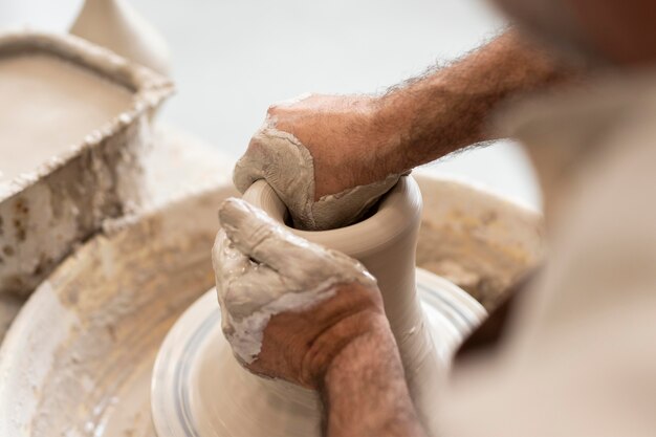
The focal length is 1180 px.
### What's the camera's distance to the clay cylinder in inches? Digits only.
30.8

